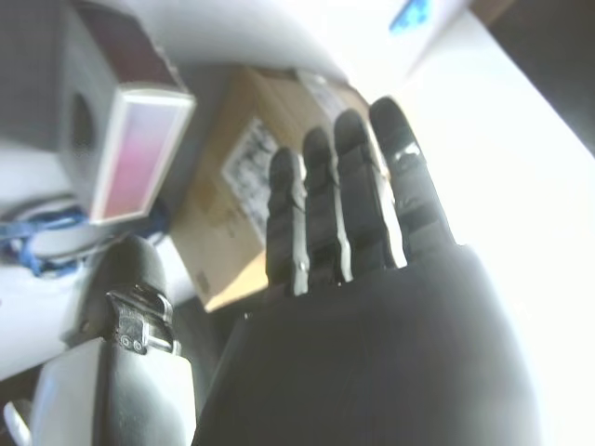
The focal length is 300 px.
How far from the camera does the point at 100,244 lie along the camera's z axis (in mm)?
377

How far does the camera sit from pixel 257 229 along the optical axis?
0.322m

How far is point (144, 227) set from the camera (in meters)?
0.395
